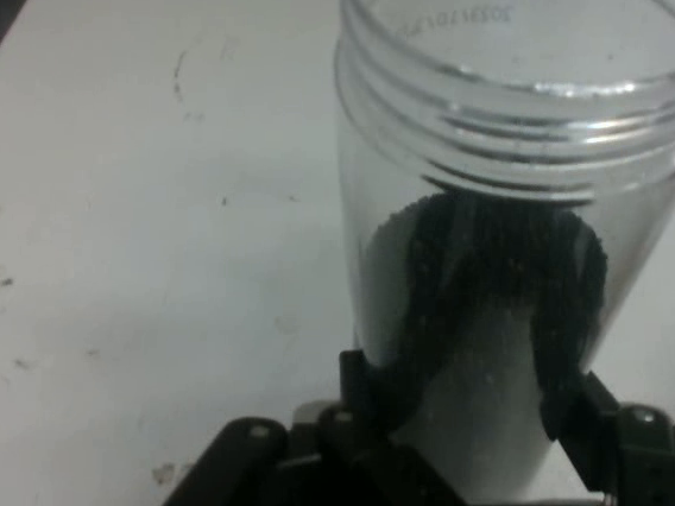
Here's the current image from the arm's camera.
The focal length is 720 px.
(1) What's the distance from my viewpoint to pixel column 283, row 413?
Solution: 25.6 centimetres
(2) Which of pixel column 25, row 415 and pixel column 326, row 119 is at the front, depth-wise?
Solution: Pixel column 25, row 415
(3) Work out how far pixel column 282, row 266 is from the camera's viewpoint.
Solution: 29.8 centimetres
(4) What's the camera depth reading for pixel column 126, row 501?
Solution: 23.9 centimetres
